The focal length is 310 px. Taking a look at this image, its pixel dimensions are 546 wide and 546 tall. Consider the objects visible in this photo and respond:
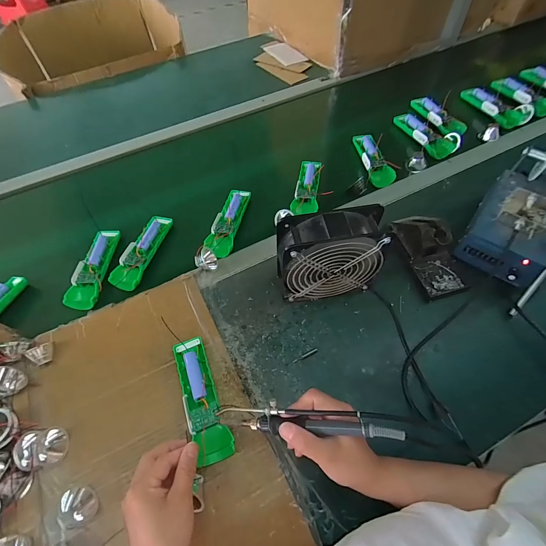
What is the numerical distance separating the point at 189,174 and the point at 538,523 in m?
0.83

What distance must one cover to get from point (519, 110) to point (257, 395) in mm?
646

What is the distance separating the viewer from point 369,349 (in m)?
0.44

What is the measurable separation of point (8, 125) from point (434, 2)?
103.5 centimetres

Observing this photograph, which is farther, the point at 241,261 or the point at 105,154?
the point at 105,154

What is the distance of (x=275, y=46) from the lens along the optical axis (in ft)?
2.75

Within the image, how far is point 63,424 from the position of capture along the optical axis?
39.0 centimetres

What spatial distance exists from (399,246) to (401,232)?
0.072ft

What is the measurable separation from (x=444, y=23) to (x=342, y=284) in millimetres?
664

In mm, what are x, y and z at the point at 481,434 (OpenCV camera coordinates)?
(399, 310, 582)

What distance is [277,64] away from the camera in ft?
2.63

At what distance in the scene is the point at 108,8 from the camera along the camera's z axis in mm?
1036

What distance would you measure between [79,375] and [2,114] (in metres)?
0.80

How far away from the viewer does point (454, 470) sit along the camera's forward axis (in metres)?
0.31

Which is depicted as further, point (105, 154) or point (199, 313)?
point (105, 154)

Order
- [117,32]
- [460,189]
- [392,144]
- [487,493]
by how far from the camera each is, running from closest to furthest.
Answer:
[487,493] → [460,189] → [392,144] → [117,32]

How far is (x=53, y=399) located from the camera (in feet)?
1.34

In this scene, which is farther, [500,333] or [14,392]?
[500,333]

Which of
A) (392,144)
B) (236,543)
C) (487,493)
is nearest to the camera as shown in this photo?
(487,493)

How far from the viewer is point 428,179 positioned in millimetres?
577

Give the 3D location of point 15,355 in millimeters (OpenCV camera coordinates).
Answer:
(-362, 116, 419)

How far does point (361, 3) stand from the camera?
687 mm

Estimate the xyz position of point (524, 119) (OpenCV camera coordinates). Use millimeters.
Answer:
(428, -260, 537)
